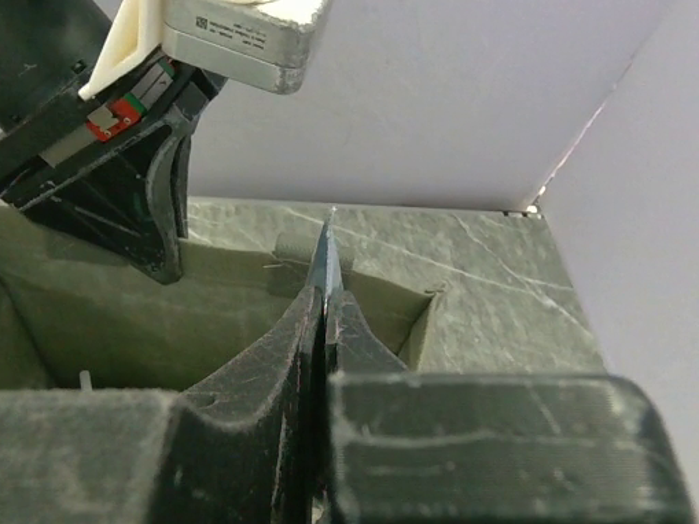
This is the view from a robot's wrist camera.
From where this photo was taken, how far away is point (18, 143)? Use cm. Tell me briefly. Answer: 17.4 cm from the camera.
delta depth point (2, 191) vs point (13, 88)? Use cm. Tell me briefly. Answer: Just about 2.7 cm.
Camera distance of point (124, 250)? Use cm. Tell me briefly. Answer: Looks like 25.1 cm.
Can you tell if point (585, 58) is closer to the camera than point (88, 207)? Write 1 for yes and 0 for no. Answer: 0
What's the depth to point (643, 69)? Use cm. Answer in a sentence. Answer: The depth is 57.9 cm.
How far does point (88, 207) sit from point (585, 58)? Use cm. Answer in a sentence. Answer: It comes to 55.2 cm.
